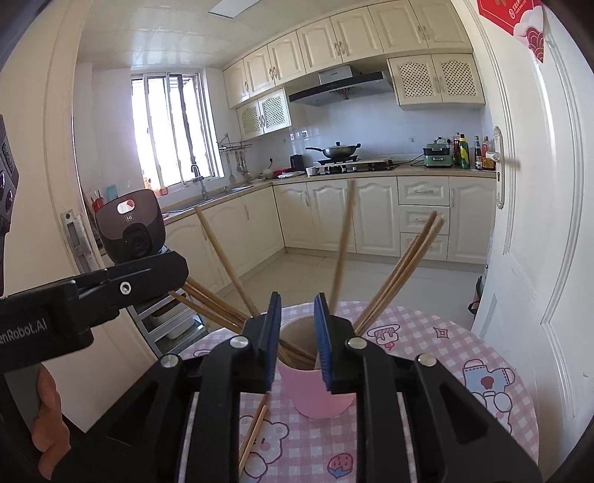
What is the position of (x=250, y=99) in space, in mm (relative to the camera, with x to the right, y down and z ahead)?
(-502, -1573, 2142)

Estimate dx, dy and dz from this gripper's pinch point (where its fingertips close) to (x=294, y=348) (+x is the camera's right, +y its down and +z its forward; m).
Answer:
(-0.002, 0.068, 0.079)

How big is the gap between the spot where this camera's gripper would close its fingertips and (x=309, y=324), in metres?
0.12

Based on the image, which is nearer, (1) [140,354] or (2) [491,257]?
(1) [140,354]

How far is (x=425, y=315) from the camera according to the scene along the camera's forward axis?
0.33 metres

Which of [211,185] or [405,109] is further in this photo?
[211,185]

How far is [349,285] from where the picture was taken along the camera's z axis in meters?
1.66

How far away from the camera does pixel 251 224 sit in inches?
79.59

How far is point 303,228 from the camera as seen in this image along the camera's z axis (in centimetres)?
221.3

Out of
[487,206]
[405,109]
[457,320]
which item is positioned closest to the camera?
[457,320]

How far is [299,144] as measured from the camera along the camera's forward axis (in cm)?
245.2

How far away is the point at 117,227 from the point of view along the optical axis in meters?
0.63

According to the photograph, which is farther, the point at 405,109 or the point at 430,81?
the point at 405,109

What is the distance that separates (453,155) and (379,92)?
87.1 cm

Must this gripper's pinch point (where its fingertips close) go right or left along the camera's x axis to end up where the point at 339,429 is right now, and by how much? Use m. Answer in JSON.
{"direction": "right", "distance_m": 0.047}

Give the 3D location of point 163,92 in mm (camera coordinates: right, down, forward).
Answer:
(-1387, -1566, 1721)

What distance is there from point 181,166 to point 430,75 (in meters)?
2.43

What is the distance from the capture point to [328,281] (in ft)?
5.85

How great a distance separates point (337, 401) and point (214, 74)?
299.4cm

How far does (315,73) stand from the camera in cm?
164.8

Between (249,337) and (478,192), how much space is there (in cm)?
172.8

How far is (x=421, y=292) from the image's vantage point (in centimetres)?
136.4

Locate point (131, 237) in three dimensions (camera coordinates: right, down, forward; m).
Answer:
(-0.598, -0.017, 0.674)

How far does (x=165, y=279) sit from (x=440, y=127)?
87.47 inches

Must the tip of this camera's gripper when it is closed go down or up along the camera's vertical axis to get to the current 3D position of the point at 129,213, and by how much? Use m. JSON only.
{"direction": "up", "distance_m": 0.140}

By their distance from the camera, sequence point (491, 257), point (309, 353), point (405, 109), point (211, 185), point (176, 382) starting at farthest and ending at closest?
point (211, 185) → point (405, 109) → point (491, 257) → point (309, 353) → point (176, 382)

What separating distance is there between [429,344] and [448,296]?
1287mm
